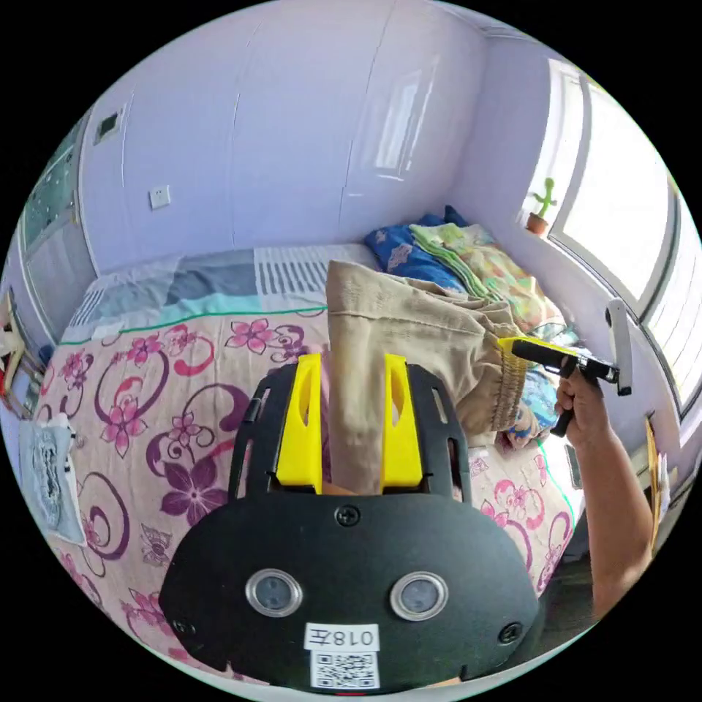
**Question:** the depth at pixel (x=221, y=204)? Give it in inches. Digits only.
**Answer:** 31.7

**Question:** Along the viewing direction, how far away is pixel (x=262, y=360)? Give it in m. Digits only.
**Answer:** 0.541

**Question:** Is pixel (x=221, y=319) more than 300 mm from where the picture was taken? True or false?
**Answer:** true

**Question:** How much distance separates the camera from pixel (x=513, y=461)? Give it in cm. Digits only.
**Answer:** 47.4

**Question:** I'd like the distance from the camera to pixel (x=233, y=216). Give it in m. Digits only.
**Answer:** 0.886

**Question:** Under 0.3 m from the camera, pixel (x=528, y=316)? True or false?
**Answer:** false

